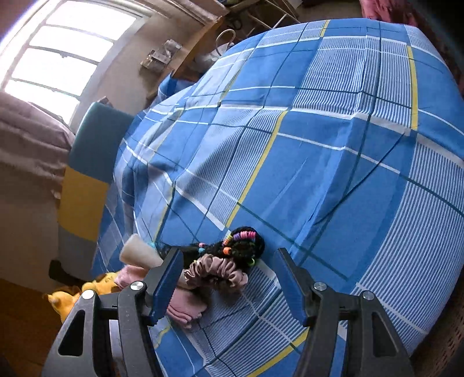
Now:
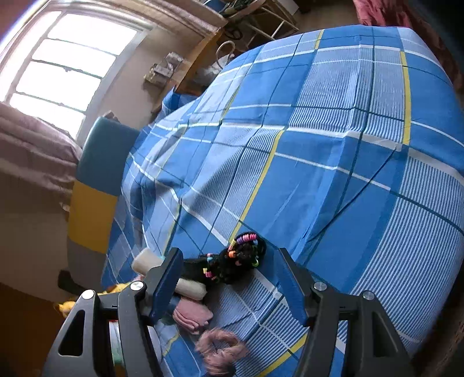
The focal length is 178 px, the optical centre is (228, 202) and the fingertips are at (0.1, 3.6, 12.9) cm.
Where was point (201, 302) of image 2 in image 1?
[194, 291]
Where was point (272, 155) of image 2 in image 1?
[274, 135]
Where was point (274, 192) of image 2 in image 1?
[277, 172]
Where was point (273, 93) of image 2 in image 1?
[276, 75]
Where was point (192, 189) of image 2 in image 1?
[187, 171]
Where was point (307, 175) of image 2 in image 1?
[313, 155]
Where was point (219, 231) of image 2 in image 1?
[215, 215]
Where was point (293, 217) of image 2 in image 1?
[299, 197]
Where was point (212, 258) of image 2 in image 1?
[204, 250]
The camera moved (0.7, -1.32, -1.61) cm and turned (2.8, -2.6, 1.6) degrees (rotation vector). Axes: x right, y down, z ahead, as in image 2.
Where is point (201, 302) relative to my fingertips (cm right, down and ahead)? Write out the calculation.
Same point in image 1: (194, 291)
Lens distortion: too large to triangulate
Depth ≈ 22.9 cm
Right of the camera ≈ -3.9 cm
Down from the camera ≈ 14.5 cm
From the fingertips = (right, down, depth) - fingertips = (-3.9, 14.5, 22.9) - (0.1, 3.6, 12.9) = (-4.0, 10.9, 10.0) cm
Would closing now pinch that exact spot? no
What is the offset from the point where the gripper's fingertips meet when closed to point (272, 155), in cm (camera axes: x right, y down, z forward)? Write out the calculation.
Same point in image 1: (274, 135)
Lens distortion: too large to triangulate
Depth ≈ 21.6 cm
Right of the camera ≈ 5.6 cm
Down from the camera ≈ -5.9 cm
From the fingertips = (right, down, depth) - fingertips = (5.6, -5.9, 21.6) - (0.1, 3.6, 12.9) = (5.5, -9.5, 8.7) cm
Would closing now pinch that exact spot? no
